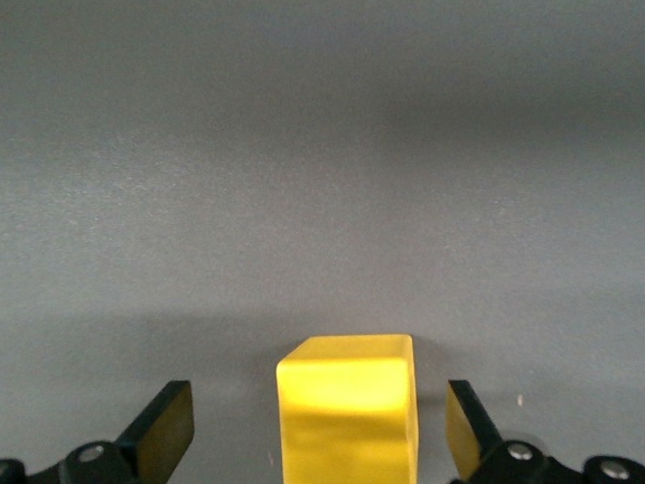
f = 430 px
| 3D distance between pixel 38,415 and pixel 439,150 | 9.3 inches. |
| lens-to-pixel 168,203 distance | 8.5 inches. |
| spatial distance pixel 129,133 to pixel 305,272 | 4.4 inches. |
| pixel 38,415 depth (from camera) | 8.6 inches. |
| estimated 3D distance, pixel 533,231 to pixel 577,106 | 2.5 inches. |
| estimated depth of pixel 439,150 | 8.2 inches. |
